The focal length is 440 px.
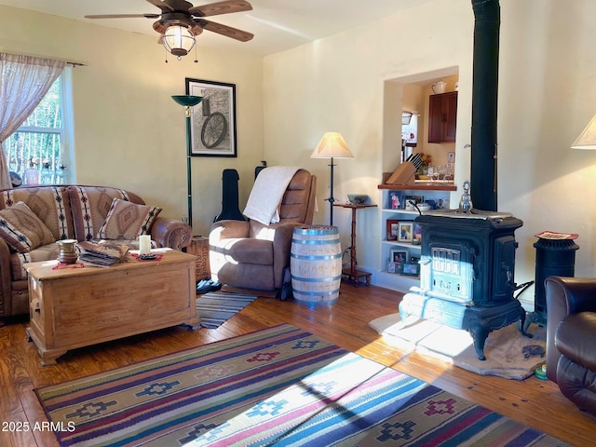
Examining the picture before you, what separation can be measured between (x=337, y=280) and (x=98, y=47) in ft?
10.2

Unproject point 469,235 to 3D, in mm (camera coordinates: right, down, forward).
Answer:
(974, 66, 2510)

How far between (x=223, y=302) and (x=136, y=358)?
111 cm

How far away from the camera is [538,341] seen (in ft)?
8.67

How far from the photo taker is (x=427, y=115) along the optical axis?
594 cm

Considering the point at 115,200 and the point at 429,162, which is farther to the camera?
the point at 429,162

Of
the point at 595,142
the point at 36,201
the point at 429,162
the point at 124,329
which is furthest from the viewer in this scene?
the point at 429,162

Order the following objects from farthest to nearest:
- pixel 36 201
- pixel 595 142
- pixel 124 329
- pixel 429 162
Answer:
pixel 429 162
pixel 36 201
pixel 124 329
pixel 595 142

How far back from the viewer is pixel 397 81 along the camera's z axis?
3.98 m

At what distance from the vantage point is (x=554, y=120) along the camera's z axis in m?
2.92

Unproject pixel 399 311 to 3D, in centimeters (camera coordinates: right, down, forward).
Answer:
(72, 63, 315)

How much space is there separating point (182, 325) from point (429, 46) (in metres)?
2.88

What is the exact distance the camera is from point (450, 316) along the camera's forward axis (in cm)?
255

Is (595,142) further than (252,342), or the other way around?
(252,342)

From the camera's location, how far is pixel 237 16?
12.6ft

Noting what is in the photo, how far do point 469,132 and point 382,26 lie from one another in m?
1.33

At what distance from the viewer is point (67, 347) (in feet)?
8.20

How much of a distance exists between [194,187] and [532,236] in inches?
132

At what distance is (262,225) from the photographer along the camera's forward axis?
13.8 feet

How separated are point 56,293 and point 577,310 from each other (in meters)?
2.61

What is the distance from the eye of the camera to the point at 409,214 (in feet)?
13.3

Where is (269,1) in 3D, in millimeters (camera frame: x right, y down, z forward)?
(-227, -1772, 3531)
